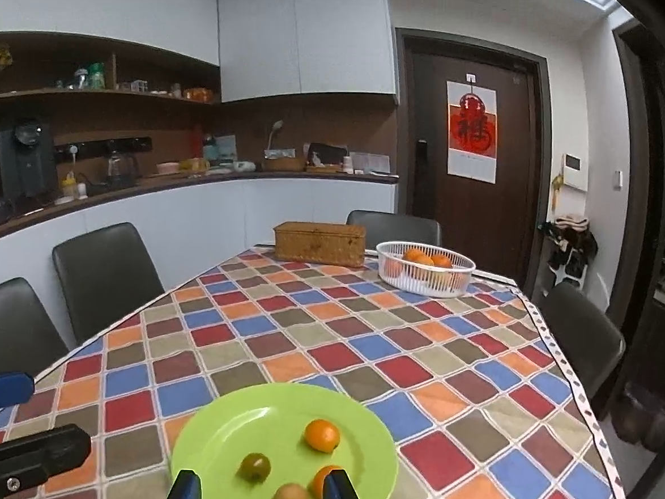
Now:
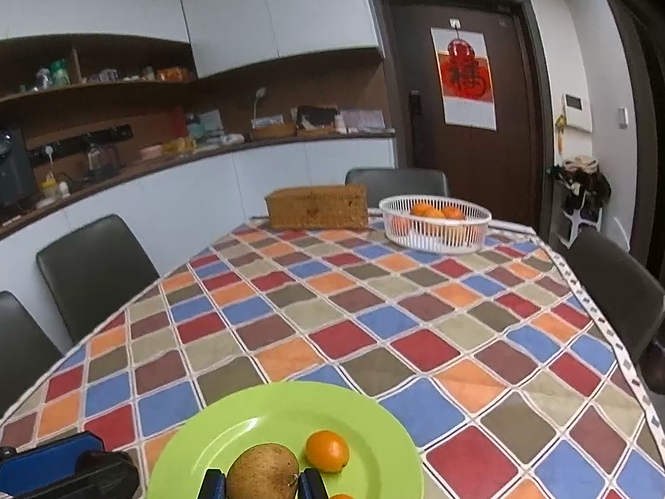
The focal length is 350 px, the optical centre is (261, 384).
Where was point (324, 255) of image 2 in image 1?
[323, 287]
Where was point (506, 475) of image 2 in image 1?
[465, 469]
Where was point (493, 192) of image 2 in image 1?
[485, 241]
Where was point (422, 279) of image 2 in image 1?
[407, 316]
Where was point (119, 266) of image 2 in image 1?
[127, 272]
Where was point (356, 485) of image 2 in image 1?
[345, 463]
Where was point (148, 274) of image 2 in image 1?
[154, 283]
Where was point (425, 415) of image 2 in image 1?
[401, 419]
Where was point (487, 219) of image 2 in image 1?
[472, 269]
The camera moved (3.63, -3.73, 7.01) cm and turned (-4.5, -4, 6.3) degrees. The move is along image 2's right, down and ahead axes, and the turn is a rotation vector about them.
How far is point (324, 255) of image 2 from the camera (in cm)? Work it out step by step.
Same point in image 1: (323, 287)
Lens distortion: too large to triangulate
Estimated depth: about 65.9 cm
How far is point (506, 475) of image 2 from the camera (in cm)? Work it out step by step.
Same point in image 1: (465, 469)
Lens distortion: too large to triangulate
Estimated depth: about 23.6 cm
